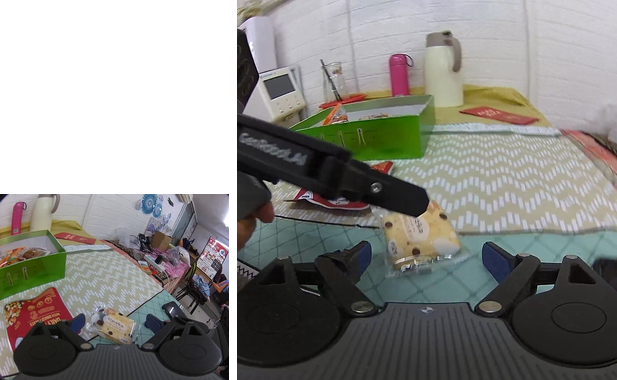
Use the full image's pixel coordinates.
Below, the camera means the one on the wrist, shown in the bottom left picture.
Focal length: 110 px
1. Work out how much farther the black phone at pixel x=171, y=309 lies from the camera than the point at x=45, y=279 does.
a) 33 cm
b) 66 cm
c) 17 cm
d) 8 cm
d) 8 cm
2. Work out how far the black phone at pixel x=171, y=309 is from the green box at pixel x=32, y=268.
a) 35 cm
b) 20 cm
a) 35 cm
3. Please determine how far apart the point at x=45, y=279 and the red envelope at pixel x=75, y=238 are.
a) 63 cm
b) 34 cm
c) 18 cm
b) 34 cm
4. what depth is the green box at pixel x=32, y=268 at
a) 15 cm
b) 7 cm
a) 15 cm
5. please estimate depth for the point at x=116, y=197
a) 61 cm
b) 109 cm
a) 61 cm
